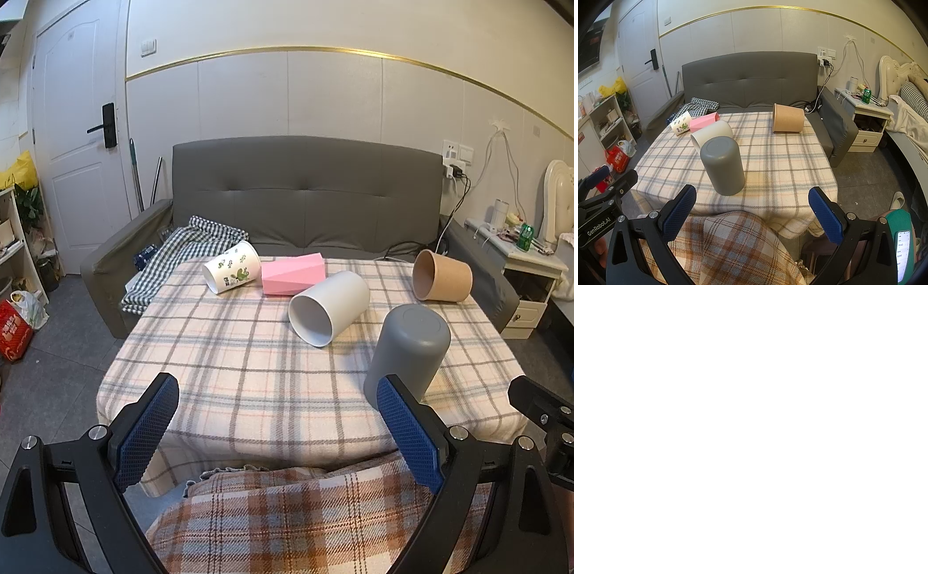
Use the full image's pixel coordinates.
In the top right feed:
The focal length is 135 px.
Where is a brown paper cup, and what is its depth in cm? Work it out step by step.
Pixel: (788, 118)
Opposite edges: (787, 132), (789, 106)
Size in the image = sqrt((789 - 787)^2 + (132 - 106)^2) = 26 px
Actual size ≈ 7.6 cm
Distance = focal length * actual size / size in the image = 135 * 7.6 / 26 = 39.5 cm
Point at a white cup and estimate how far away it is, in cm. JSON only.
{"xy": [711, 132], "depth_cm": 32.7}
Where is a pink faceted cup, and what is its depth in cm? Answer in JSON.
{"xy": [702, 122], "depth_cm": 39.7}
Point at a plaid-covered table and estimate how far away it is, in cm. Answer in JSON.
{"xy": [785, 166], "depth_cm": 30.5}
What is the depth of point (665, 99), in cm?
127.2
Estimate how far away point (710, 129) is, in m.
0.332
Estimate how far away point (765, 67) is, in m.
0.878
